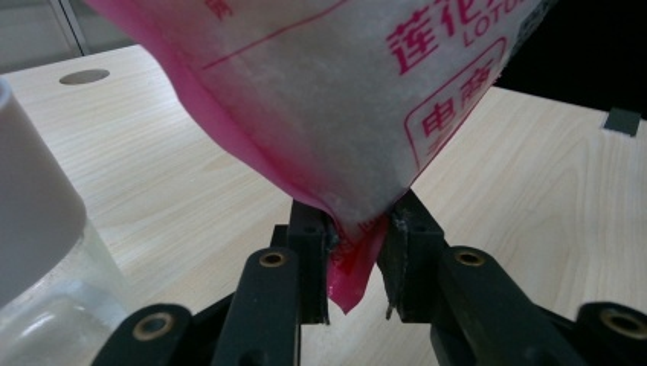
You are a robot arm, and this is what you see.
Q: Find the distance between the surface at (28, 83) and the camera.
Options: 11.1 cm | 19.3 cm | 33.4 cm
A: 33.4 cm
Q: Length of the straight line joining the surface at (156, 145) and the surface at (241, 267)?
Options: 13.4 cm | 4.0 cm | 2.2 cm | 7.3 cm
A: 13.4 cm
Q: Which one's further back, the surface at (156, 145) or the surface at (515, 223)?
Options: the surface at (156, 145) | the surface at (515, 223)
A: the surface at (156, 145)
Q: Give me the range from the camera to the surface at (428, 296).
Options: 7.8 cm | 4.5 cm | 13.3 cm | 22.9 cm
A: 7.8 cm
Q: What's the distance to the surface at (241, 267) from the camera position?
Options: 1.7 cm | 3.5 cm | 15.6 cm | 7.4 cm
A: 15.6 cm
